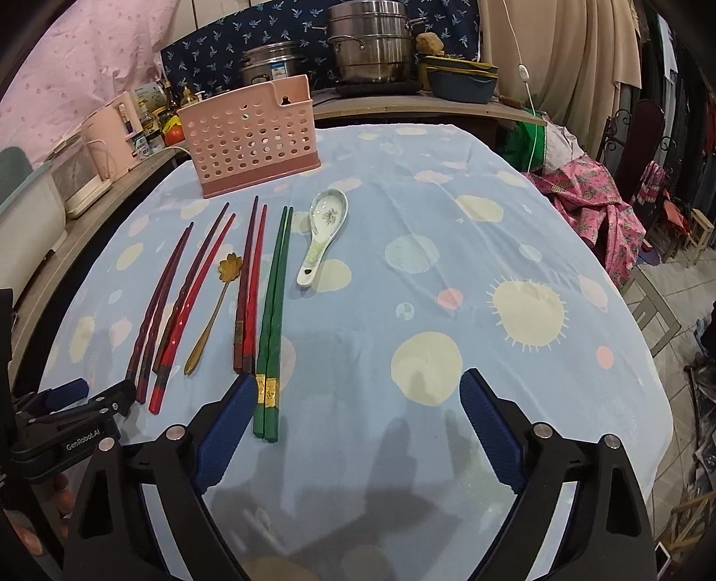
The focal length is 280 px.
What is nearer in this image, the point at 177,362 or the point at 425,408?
the point at 425,408

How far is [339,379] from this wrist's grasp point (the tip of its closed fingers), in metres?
0.038

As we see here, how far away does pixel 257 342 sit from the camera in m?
0.185

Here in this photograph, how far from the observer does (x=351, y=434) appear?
0.460ft

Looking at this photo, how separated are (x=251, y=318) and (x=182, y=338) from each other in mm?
67

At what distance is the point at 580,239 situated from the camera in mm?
236

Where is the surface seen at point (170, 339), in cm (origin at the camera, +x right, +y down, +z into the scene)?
(-15.4, 3.2, 18.6)

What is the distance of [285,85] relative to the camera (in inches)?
12.12

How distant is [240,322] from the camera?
0.625 ft

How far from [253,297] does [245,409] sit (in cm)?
12.5

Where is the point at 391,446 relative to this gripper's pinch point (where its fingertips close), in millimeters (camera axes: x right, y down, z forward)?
(16, 42, 5)

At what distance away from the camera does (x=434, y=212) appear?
0.266 metres

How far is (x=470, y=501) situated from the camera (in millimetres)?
107

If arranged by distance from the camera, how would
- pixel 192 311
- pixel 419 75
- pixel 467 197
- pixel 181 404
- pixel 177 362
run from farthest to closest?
pixel 419 75 > pixel 467 197 > pixel 192 311 > pixel 177 362 > pixel 181 404

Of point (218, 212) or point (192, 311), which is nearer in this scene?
point (192, 311)

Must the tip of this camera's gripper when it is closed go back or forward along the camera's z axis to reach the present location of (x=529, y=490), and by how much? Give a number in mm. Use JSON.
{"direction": "back", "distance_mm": 84}

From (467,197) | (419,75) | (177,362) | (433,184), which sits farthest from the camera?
(419,75)

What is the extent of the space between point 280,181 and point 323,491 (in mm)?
358

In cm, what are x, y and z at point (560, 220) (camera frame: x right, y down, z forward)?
(24.2, -9.7, 25.9)

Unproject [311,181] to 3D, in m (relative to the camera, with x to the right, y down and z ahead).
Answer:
(-0.063, -0.155, 0.333)

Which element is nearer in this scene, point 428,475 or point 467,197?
point 428,475

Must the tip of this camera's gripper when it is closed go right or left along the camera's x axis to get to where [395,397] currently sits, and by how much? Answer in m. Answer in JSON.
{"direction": "right", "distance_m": 0.019}

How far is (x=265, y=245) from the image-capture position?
25.4 centimetres

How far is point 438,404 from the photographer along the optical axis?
14.7 cm

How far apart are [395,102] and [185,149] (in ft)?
1.904

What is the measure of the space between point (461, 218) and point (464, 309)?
0.117 m

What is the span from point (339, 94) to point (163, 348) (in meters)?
0.886
